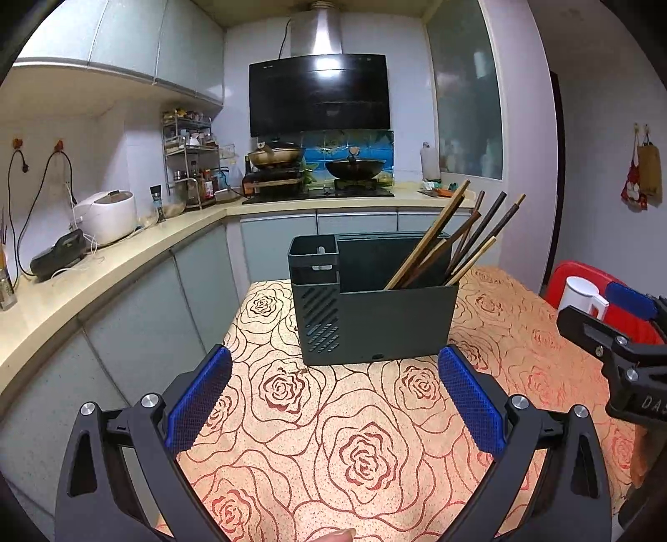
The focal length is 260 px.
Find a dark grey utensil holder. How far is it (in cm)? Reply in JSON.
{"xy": [348, 320], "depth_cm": 31.0}
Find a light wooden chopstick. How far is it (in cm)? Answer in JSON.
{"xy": [487, 245], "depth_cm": 25.8}
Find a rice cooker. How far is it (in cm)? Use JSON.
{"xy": [119, 206], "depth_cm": 70.4}
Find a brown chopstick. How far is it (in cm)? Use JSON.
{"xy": [448, 242], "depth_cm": 25.3}
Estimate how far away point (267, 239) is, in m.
1.169
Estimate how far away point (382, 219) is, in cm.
111.9
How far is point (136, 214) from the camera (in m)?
0.854
